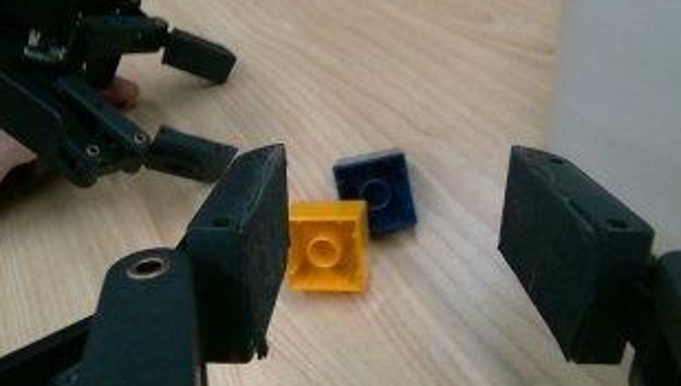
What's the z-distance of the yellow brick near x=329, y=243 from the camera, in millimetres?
194mm.
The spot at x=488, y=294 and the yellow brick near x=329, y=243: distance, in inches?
That's roughly 2.6in.
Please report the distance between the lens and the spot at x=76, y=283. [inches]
I'd say 9.2in.
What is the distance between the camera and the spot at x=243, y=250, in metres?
Depth: 0.076m.
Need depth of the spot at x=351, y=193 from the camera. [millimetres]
Looks like 212mm.
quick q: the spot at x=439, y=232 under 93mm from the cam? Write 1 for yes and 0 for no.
0
